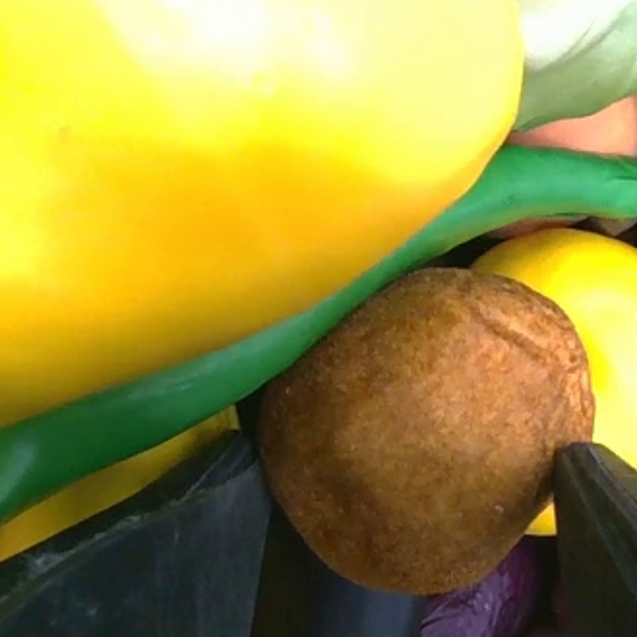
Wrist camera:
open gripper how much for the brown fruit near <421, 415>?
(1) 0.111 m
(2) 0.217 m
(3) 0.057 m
3
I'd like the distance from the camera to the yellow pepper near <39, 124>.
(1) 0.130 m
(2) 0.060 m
2
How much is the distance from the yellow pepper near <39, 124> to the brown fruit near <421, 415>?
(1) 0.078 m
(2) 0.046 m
1
